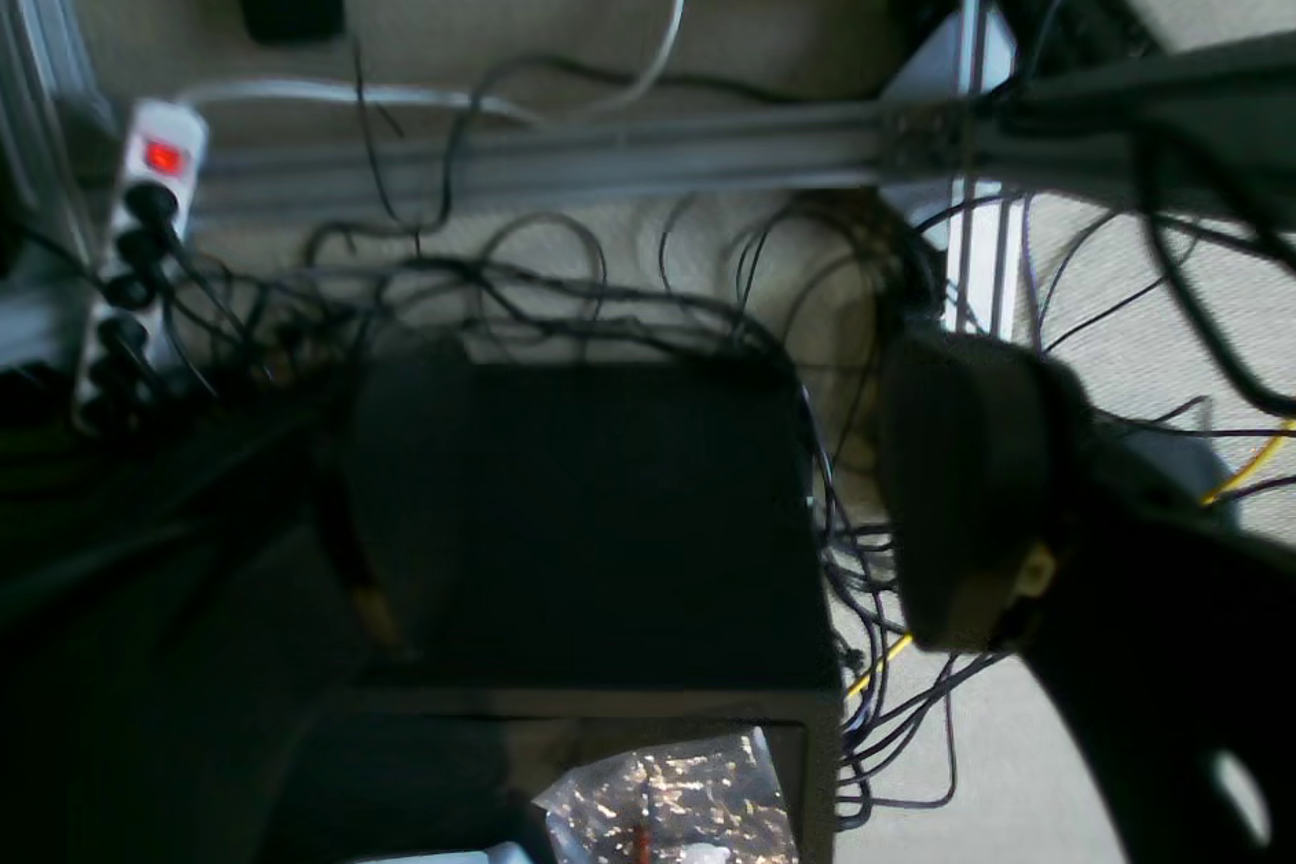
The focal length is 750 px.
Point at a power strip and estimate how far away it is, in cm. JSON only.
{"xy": [117, 390], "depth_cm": 66.2}
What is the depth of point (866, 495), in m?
0.760
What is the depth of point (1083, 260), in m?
0.690
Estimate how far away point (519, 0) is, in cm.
63.6
